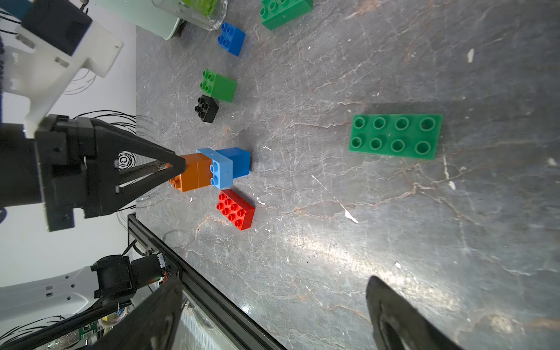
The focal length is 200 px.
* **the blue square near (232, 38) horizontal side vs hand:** Left
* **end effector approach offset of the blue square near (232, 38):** 11 inches
